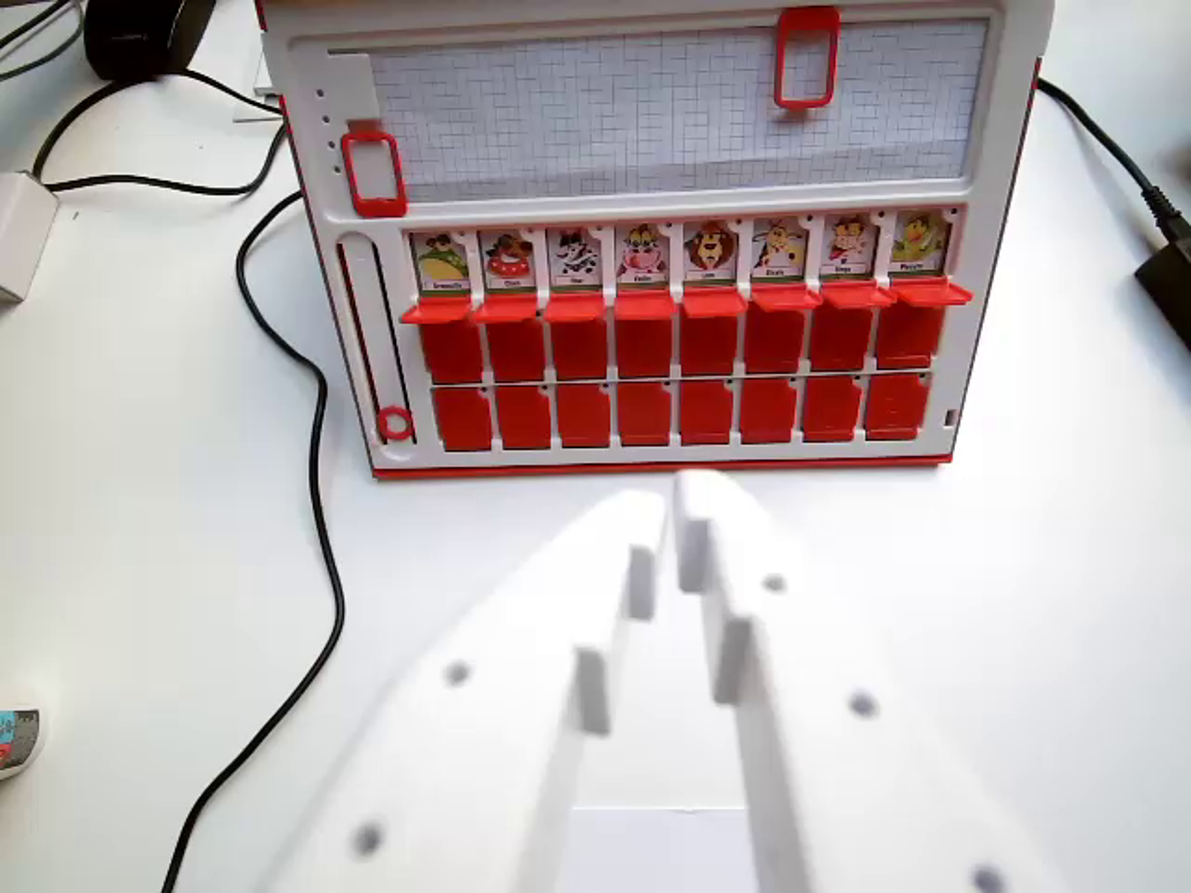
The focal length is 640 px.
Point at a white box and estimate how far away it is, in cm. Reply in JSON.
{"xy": [17, 231], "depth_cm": 38.7}
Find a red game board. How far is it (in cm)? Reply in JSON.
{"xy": [652, 242], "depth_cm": 29.1}
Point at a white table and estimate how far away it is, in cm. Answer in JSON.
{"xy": [149, 559], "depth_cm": 33.7}
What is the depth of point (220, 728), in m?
0.307
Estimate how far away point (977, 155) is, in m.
0.265
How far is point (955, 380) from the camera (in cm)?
32.1
